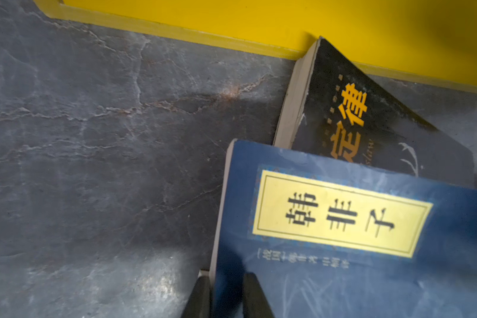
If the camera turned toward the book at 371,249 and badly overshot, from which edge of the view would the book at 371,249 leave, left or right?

left

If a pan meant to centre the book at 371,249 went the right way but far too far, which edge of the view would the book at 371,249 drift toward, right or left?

left

